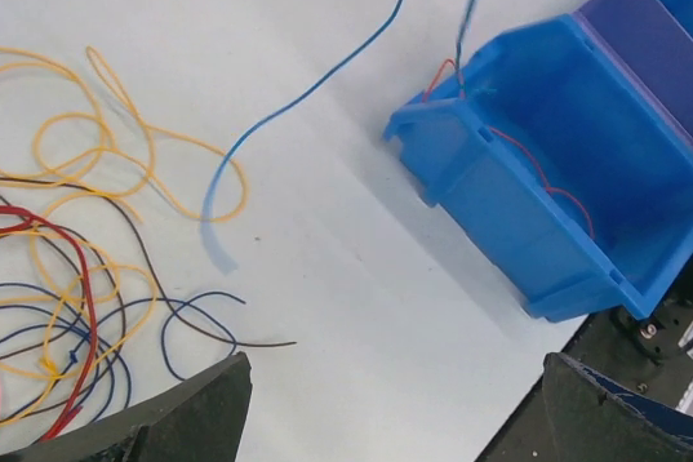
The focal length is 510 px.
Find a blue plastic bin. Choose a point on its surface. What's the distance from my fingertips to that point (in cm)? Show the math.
Where the fingertips would meet: pixel (394, 364), depth ≈ 14.9 cm
Blue plastic bin: pixel (541, 84), depth ≈ 45.1 cm
Ahead = object depth - fingertip depth = 45.1 - 14.9 = 30.2 cm
Right of the fingertips ≈ 12.9 cm
Down from the fingertips ≈ -21.6 cm
Total distance = √(ahead² + right² + down²) = √(30.2² + 12.9² + (-21.6)²) = 39.3 cm
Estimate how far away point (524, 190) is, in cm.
35.1
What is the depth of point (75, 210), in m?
0.36
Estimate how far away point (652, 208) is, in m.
0.45
